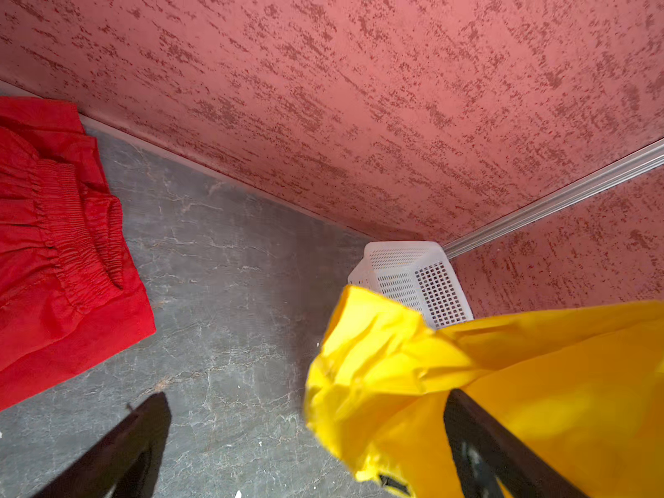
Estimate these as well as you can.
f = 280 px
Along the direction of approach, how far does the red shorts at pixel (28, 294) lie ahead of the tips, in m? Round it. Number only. 0.18
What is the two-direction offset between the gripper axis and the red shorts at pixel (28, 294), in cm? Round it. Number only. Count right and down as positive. (-28, 8)
